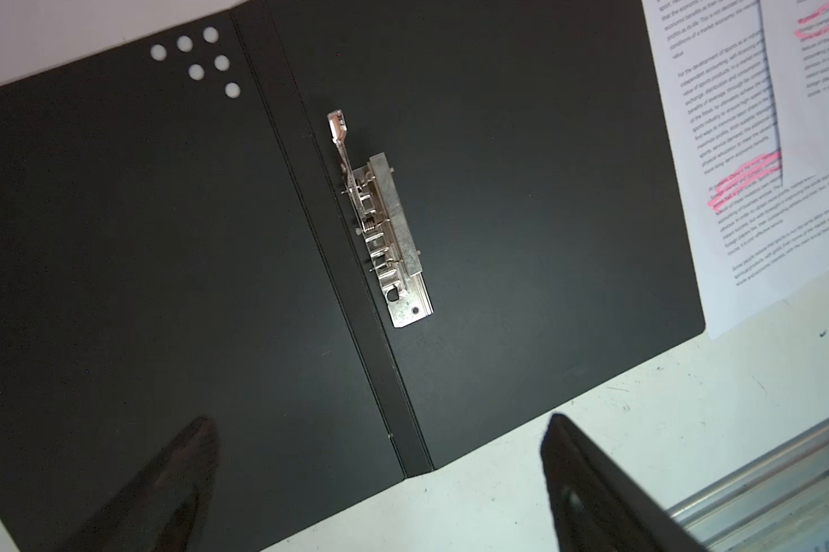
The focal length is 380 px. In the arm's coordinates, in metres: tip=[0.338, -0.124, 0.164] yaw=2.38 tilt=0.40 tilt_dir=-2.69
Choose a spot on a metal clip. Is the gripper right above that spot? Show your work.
Metal clip: pixel (383, 231)
Spot straight below the gripper: (333, 289)
Error right in the image ≈ 0.033 m
Error up in the image ≈ 0.035 m
Image right, in the arm's axes = (cos(yaw), sin(yaw)) = (cos(2.38), sin(2.38)) = (-0.724, 0.690)
Image up, in the arm's axes = (-sin(yaw), cos(yaw)) = (-0.690, -0.724)
Move = error right · image right + error up · image up = 0.033 · (-0.724, 0.690) + 0.035 · (-0.690, -0.724) = (-0.048, -0.003) m
Target = tip + move = (0.338, -0.124) + (-0.048, -0.003) = (0.290, -0.127) m
Length of the move = √((-0.048)² + (-0.003)²) = 0.048 m
Lined up (within 0.02 m)? 0.048 ≥ 0.02, so no
